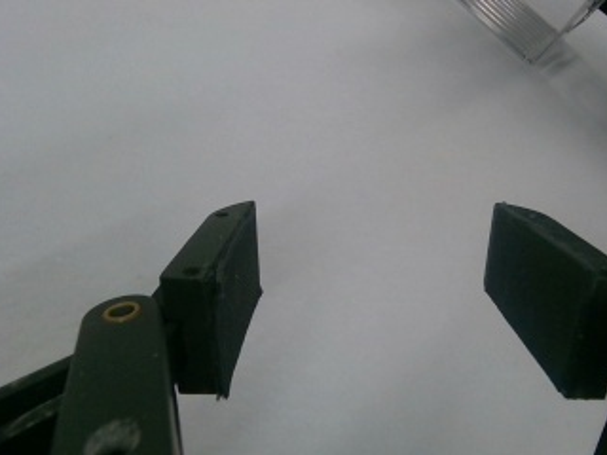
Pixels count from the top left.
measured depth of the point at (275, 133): 0.213 m
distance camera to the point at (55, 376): 0.068 m
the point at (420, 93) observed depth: 0.269 m
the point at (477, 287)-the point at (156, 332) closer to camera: the point at (156, 332)
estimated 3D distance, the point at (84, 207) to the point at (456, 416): 0.174 m
